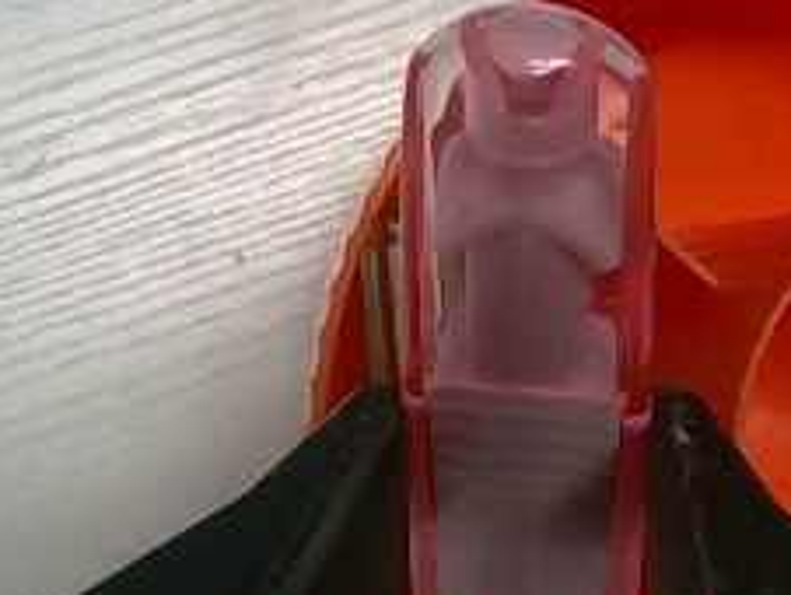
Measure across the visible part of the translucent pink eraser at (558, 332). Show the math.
Actual span ≈ 2.6 cm
Edges: (404, 330), (649, 334)
Apparent span = √((649 − 404)² + (334 − 330)²) = 245 px
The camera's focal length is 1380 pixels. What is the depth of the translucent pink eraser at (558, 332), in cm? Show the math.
Depth = focal length × actual span ÷ apparent span = 1380 × 2.6 ÷ 245 = 14.6 cm
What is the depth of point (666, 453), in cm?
12.2
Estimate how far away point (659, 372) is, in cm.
17.8
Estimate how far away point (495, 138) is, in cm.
14.2
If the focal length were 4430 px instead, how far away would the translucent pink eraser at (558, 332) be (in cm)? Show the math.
Depth = focal length × actual span ÷ apparent span = 4430 × 2.6 ÷ 245 = 47.0 cm
